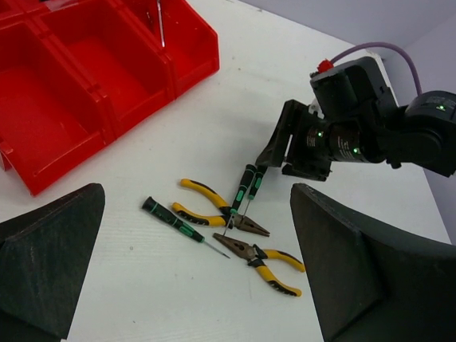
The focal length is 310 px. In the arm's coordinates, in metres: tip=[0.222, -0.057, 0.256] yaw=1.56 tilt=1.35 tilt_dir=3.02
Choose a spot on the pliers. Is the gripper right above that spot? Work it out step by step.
Pliers: pixel (241, 222)
Where the gripper would land: (103, 257)
Error right in the image ~ 0.192 m
Error up in the image ~ 0.058 m
Image right, in the arm's axes = (cos(yaw), sin(yaw)) = (cos(1.56), sin(1.56)) = (0.011, 1.000)
Image up, in the arm's axes = (-sin(yaw), cos(yaw)) = (-1.000, 0.011)
Move = error right * image right + error up * image up = 0.192 * (0.011, 1.000) + 0.058 * (-1.000, 0.011) = (-0.056, 0.193) m
New position = tip + move = (0.222, -0.057) + (-0.056, 0.193) = (0.166, 0.136) m
Length of the move = sqrt((-0.056)**2 + 0.193**2) = 0.201 m
Lined up (within 0.02 m)? 0.201 >= 0.02, so no
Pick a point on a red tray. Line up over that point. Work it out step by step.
Red tray: pixel (55, 76)
Where the gripper would land: (103, 257)
Error right in the image ~ -0.093 m
Error up in the image ~ 0.208 m
Image right, in the arm's axes = (cos(yaw), sin(yaw)) = (cos(1.56), sin(1.56)) = (0.011, 1.000)
Image up, in the arm's axes = (-sin(yaw), cos(yaw)) = (-1.000, 0.011)
Move = error right * image right + error up * image up = -0.093 * (0.011, 1.000) + 0.208 * (-1.000, 0.011) = (-0.209, -0.091) m
New position = tip + move = (0.222, -0.057) + (-0.209, -0.091) = (0.013, -0.148) m
Length of the move = sqrt((-0.209)**2 + (-0.091)**2) = 0.228 m
Lined up already (within 0.02 m)? 0.228 >= 0.02, so no
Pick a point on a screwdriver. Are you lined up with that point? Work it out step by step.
Screwdriver: pixel (152, 206)
Where the gripper would land: (103, 257)
Error right in the image ~ 0.053 m
Error up in the image ~ 0.066 m
Image right, in the arm's axes = (cos(yaw), sin(yaw)) = (cos(1.56), sin(1.56)) = (0.011, 1.000)
Image up, in the arm's axes = (-sin(yaw), cos(yaw)) = (-1.000, 0.011)
Move = error right * image right + error up * image up = 0.053 * (0.011, 1.000) + 0.066 * (-1.000, 0.011) = (-0.065, 0.054) m
New position = tip + move = (0.222, -0.057) + (-0.065, 0.054) = (0.157, -0.003) m
Length of the move = sqrt((-0.065)**2 + 0.054**2) = 0.085 m
Lined up (within 0.02 m)? 0.085 >= 0.02, so no
